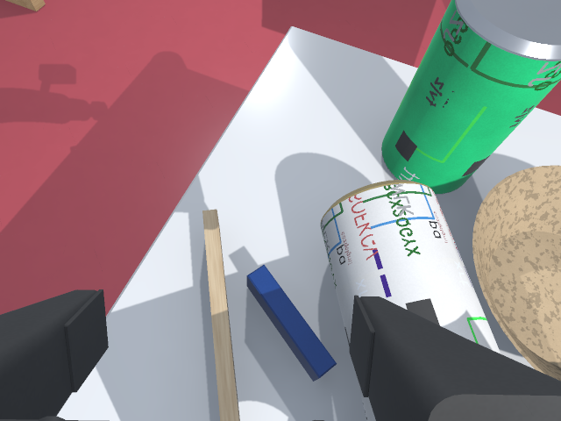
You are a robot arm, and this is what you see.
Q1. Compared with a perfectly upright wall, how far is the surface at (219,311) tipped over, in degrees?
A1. About 90°.

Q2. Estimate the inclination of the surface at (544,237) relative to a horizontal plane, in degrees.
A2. About 0°.

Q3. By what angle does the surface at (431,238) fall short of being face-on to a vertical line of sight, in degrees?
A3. About 14°.

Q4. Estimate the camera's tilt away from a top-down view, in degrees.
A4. About 29°.

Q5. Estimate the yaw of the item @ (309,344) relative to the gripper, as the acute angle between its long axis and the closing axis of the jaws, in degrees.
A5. About 53°.

